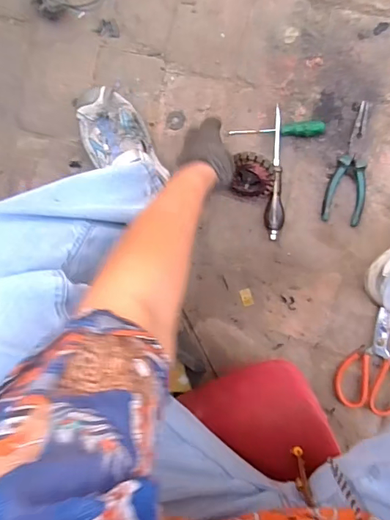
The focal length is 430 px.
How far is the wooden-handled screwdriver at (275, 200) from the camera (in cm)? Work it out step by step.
Edges: (276, 106), (275, 240)
True size across the line of sight ~ 21.5 cm
Size in pixels = sqrt((276 - 275)**2 + (240 - 106)**2) = 134 px
Depth = focal length * true size / size in pixels = 430 * 21.5 / 134 = 69.0 cm
